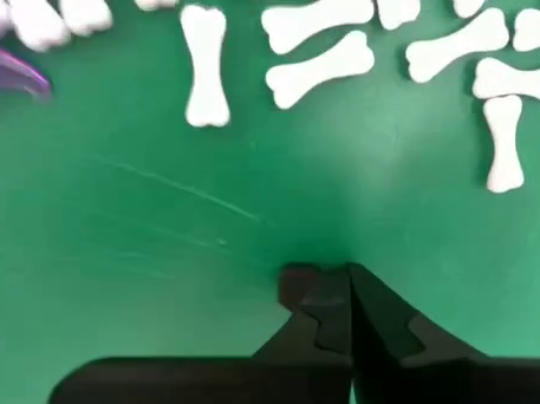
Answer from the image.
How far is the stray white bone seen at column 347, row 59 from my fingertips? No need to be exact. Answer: Roughly 6 cm.
